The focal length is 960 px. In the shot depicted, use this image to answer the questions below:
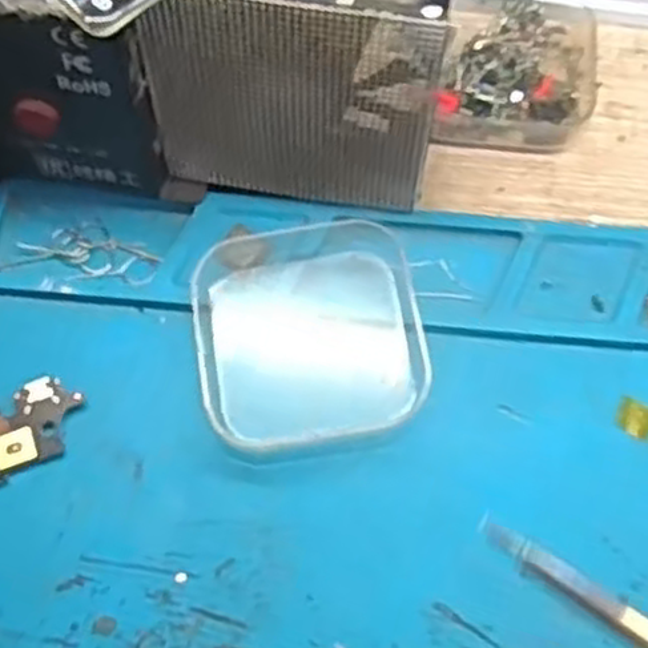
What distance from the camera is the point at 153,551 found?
10.24 inches

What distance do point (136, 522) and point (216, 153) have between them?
11.1 cm

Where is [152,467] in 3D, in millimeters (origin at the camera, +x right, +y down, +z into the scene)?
(-48, 40, 269)

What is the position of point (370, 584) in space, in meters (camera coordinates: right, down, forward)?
(0.012, 0.068, 0.255)

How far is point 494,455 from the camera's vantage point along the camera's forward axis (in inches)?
10.65

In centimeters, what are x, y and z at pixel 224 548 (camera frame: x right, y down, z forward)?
(-2.7, 6.0, 26.0)

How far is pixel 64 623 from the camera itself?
0.830ft

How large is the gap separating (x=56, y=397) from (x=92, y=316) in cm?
2.8

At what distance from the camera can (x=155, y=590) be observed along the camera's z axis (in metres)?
0.256

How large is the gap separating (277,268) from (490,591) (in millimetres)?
111

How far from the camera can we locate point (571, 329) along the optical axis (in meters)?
0.288

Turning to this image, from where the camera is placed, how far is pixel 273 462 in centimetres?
26.9

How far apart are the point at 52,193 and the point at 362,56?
0.115 m

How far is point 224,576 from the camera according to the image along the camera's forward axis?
10.12 inches

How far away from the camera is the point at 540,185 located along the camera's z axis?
1.043 feet

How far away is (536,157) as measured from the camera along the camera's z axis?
32.1cm
